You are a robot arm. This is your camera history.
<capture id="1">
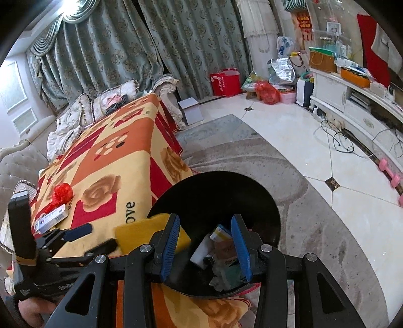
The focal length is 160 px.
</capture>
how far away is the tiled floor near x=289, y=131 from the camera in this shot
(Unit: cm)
105.7
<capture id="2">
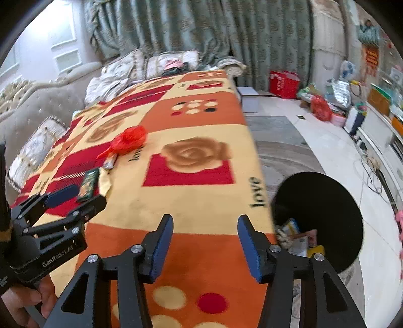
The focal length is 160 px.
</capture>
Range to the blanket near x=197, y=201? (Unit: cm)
22.9
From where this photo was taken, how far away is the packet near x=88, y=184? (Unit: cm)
27.4
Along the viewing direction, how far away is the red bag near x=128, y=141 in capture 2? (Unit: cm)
31.6
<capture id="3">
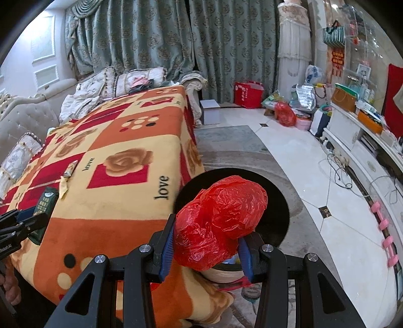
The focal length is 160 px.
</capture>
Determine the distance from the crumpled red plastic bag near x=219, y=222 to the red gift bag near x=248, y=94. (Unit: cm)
211.9
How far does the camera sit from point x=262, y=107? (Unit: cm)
194.3
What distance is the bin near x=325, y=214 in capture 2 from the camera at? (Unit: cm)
27.3
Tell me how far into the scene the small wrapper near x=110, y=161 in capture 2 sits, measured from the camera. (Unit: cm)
30.8
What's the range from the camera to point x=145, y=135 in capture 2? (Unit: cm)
33.7
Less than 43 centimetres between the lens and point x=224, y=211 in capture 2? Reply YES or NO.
YES.
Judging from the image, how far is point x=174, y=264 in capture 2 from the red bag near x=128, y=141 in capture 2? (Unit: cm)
27.4
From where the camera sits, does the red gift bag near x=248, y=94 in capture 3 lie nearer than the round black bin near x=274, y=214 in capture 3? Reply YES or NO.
NO.
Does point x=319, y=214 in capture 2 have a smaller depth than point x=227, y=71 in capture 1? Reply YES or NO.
YES.
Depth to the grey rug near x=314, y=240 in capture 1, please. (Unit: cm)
51.9
